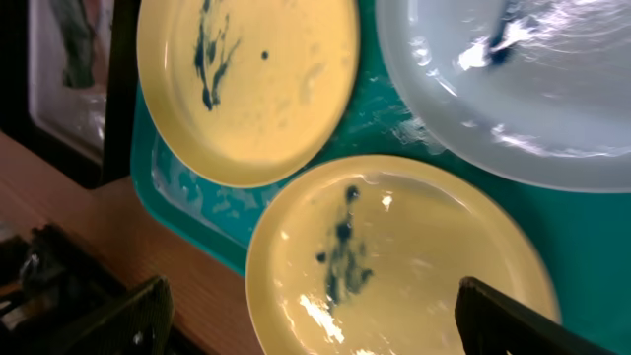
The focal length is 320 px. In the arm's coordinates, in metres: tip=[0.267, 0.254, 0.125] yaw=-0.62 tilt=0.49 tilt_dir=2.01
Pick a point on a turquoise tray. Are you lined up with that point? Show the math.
Turquoise tray: at (575, 225)
Going straight down, the gripper lands at: (393, 198)
Offset right in the picture ≈ 0.095 m
Offset up in the picture ≈ -0.005 m
Picture right, in the arm's axes = (cos(yaw), sin(yaw)) = (cos(-0.62), sin(-0.62)) = (0.814, -0.581)
Picture up, in the arm's axes = (-sin(yaw), cos(yaw)) = (0.581, 0.814)
Move = offset right × picture right + offset up × picture up = 0.095 × (0.814, -0.581) + (-0.005) × (0.581, 0.814) = (0.074, -0.059) m
New position = tip + move = (0.267, 0.254) + (0.074, -0.059) = (0.341, 0.195) m
Distance to move = √(0.074² + (-0.059)²) = 0.095 m
Lined up (within 0.02 m)? 0.095 ≥ 0.02, so no
